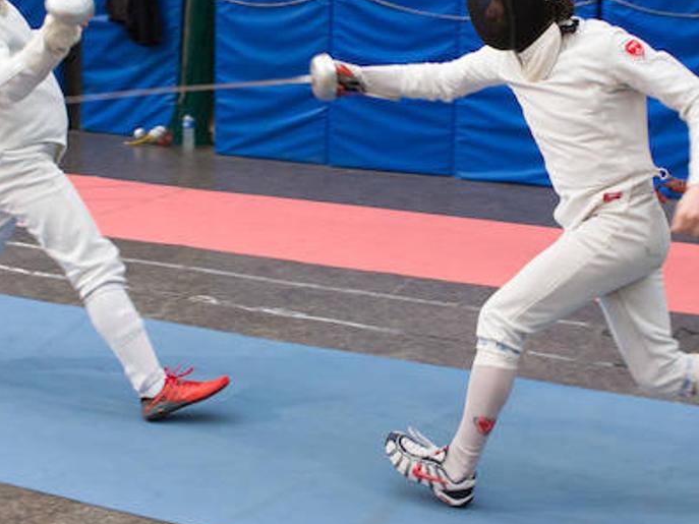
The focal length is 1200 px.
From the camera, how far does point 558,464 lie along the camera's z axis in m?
3.42

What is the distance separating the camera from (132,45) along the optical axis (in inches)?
387

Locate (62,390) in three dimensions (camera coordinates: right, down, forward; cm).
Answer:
(-94, 42, 394)

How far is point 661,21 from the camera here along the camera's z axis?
7.84 m

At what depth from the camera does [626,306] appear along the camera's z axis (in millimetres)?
3068

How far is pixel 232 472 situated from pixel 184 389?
1.36 feet

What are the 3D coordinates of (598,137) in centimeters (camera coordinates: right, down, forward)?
(61, -31, 295)

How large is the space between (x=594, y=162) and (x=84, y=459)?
1.62 metres

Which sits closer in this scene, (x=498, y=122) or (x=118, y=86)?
(x=498, y=122)

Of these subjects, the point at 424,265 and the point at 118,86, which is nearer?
the point at 424,265

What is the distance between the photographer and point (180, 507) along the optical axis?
10.1 ft

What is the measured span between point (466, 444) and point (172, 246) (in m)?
3.27

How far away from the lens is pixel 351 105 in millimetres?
8850

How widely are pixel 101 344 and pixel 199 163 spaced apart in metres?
4.55

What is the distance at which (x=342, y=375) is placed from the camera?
413 centimetres

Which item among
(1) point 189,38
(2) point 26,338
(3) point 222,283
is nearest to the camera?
(2) point 26,338

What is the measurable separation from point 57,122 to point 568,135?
166 cm

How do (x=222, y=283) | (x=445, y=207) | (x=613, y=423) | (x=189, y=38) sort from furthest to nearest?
(x=189, y=38), (x=445, y=207), (x=222, y=283), (x=613, y=423)

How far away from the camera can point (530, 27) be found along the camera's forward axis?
9.60 ft

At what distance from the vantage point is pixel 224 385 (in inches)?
143

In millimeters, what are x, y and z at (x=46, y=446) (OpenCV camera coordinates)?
(-874, 529, 3472)

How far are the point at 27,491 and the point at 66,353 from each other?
3.96 feet

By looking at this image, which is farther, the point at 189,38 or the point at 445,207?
the point at 189,38
